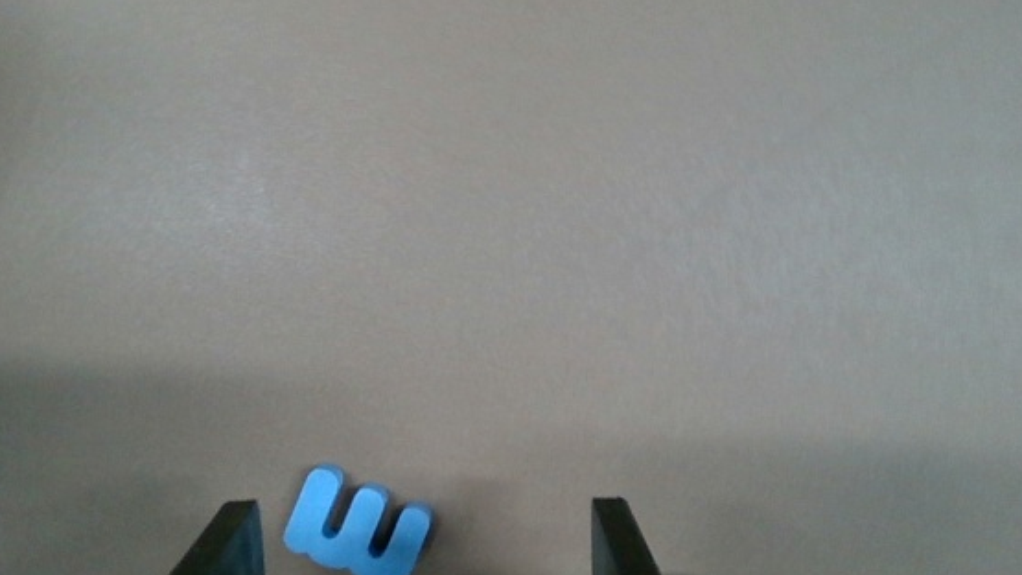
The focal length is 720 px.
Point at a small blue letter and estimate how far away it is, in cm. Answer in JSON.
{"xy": [345, 544], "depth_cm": 19.6}
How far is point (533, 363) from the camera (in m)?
0.21
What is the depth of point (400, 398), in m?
0.21
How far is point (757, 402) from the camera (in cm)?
20.6
